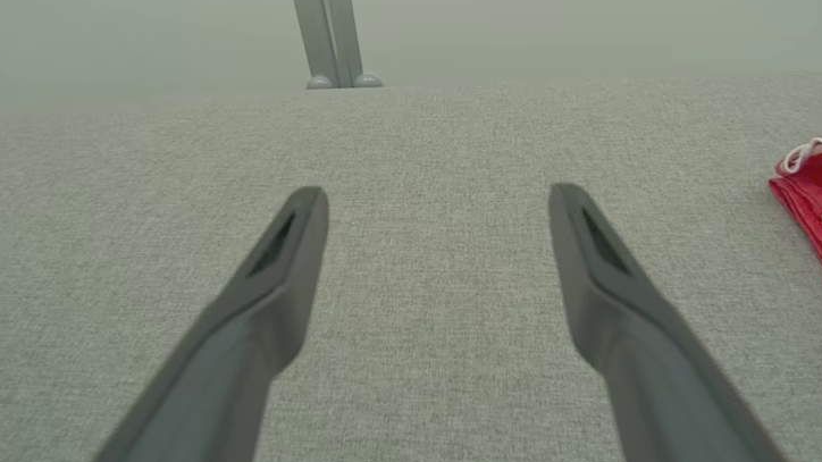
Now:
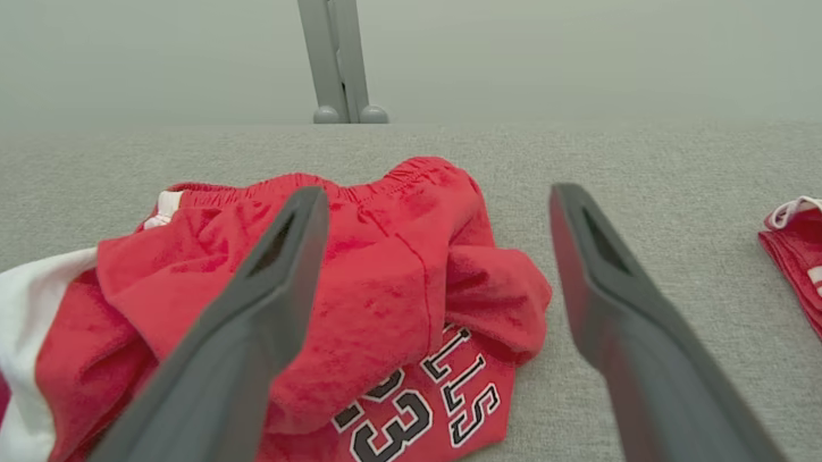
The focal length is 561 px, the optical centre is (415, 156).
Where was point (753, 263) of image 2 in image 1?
[764, 211]
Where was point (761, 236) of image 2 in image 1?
[772, 183]
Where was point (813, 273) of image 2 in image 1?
out of view
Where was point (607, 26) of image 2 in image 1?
out of view
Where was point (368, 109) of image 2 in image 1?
[362, 78]
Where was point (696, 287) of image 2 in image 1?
[706, 236]
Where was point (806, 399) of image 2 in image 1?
out of view
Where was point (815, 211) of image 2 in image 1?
out of view
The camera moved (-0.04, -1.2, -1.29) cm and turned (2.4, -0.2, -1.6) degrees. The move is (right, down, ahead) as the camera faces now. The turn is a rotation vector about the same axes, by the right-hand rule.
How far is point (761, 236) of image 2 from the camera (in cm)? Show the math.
In image 1: (772, 183)
Lens distortion: small
Corrected for the turn = (772, 183) rotated by (-2.4, 0.2, 1.6) degrees = (775, 217)
Shift in y = 217 - 236 = -19 px
Pixels from centre = 217 - 156 = 61 px
Depth = (focal length * move down - pixels from centre * move ahead) / shift = (561 * (-1.2) - 61 * (-1.29)) / (-19) = (-673.2 - (-78.69)) / (-19) = -594.51 / (-19) = 31.3 cm
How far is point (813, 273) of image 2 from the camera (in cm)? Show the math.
In image 1: out of view, so can't triangulate
Depth by eye ~ 26.9 cm
